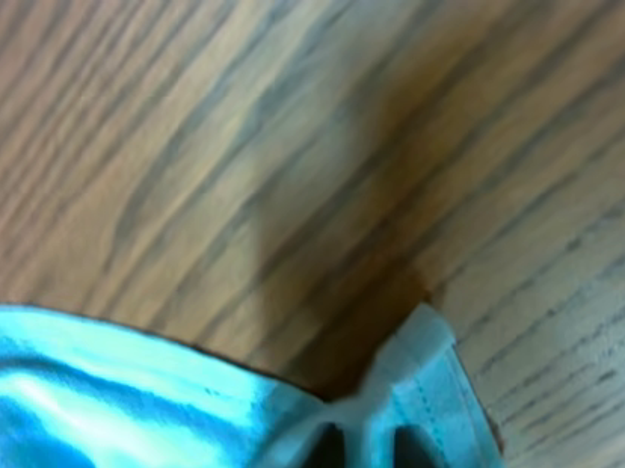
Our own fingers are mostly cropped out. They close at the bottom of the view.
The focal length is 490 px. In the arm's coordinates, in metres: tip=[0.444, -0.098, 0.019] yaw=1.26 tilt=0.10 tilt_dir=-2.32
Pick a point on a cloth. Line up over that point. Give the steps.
Cloth: at (80, 432)
Spot straight below the gripper: (373, 393)
Error right in the image ≈ -0.078 m
Error up in the image ≈ -0.021 m
Image right, in the arm's axes = (cos(yaw), sin(yaw)) = (cos(1.26), sin(1.26)) = (0.306, 0.952)
Image up, in the arm's axes = (-sin(yaw), cos(yaw)) = (-0.952, 0.306)
Move = error right × image right + error up × image up = -0.078 × (0.306, 0.952) + (-0.021) × (-0.952, 0.306) = (-0.004, -0.081) m
Target = tip + move = (0.444, -0.098) + (-0.004, -0.081) = (0.440, -0.179) m
Distance to move = √((-0.004)² + (-0.081)²) = 0.081 m
Lined up before moving (within 0.02 m)? 0.081 ≥ 0.02, so no
